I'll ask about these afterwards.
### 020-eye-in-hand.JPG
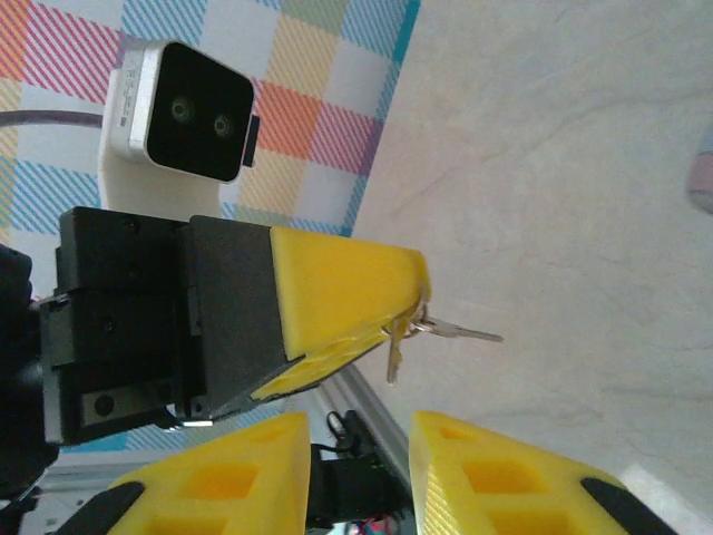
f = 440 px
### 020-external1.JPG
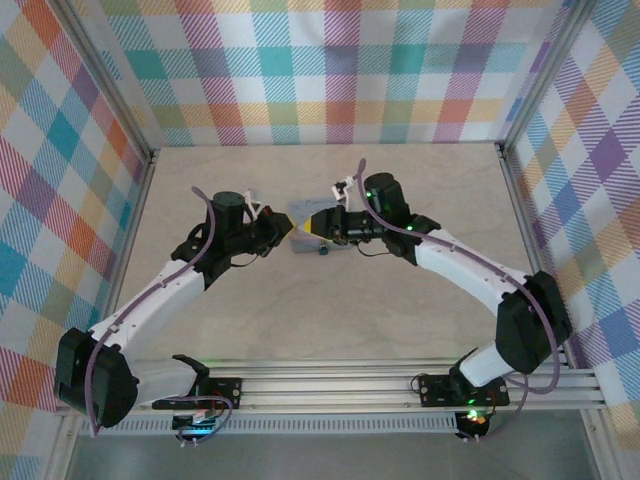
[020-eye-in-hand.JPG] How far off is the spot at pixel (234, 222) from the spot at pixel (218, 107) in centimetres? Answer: 6.1
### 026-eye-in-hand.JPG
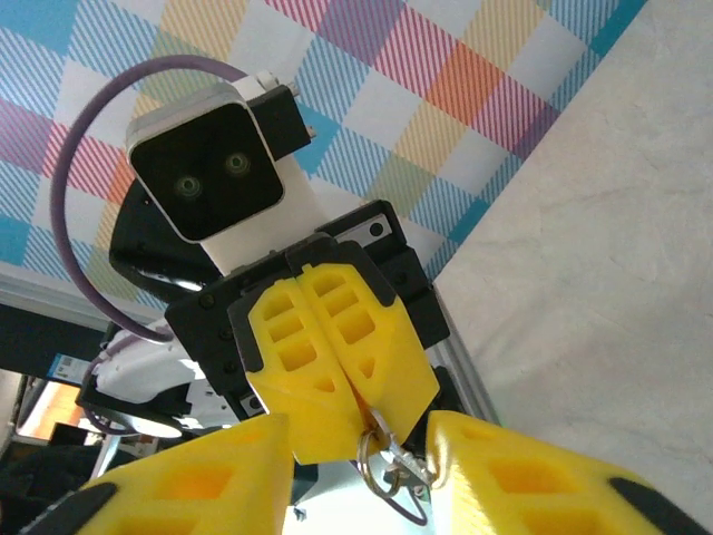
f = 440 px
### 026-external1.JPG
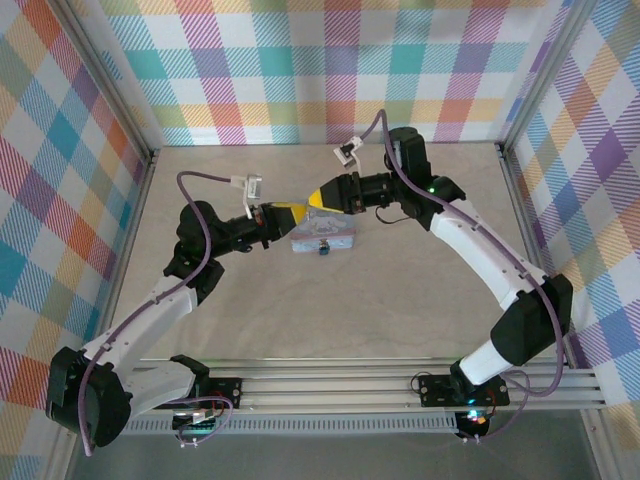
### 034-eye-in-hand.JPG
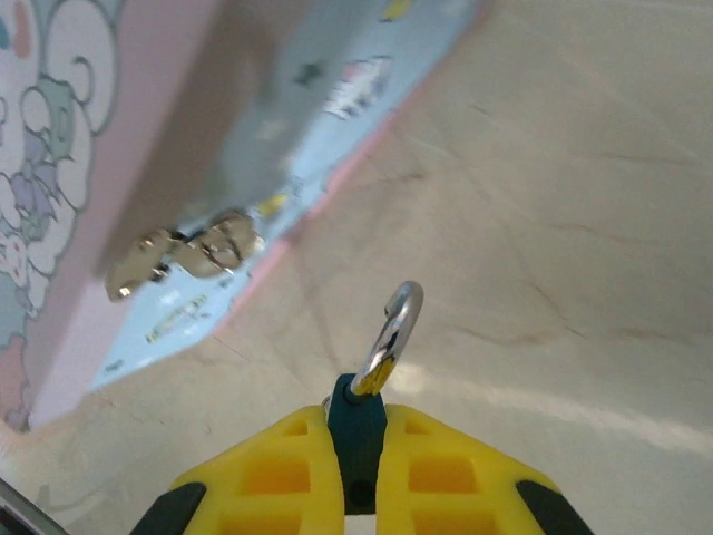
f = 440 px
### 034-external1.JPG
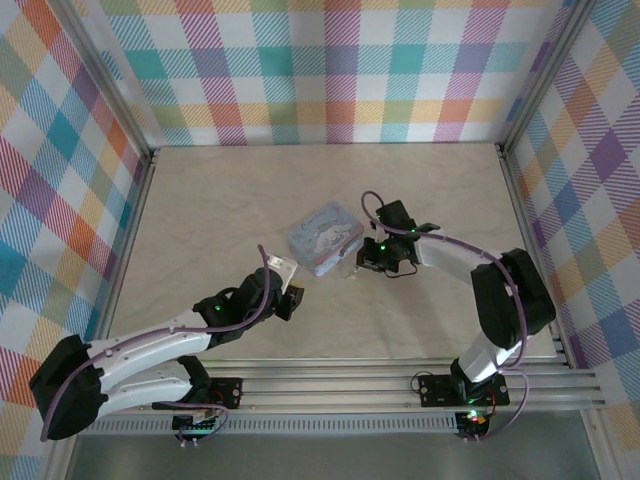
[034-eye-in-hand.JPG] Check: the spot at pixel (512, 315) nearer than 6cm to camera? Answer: no
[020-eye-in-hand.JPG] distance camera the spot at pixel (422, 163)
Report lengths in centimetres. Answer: 51.1
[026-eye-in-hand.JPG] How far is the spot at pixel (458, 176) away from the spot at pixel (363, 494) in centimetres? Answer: 53.1
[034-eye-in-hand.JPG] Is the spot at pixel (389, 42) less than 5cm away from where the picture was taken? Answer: no
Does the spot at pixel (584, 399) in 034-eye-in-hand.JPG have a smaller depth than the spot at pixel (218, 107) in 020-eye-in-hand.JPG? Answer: yes
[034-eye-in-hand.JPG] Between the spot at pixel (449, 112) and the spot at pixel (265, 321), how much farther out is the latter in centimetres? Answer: 5.6
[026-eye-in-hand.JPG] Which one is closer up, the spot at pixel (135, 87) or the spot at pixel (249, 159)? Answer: spot at pixel (249, 159)
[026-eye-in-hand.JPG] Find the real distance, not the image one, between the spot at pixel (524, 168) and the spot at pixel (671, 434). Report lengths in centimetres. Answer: 39.3
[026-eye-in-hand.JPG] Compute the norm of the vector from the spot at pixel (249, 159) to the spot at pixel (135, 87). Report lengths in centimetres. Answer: 52.1
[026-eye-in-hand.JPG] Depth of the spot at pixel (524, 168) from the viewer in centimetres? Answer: 62.8
